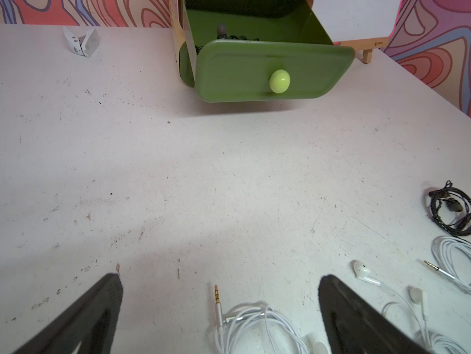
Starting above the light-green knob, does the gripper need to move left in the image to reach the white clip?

yes

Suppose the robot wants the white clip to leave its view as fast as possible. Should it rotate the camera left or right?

right

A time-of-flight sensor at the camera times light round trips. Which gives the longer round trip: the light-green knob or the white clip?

the white clip

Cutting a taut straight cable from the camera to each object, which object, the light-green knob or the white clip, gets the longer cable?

the white clip

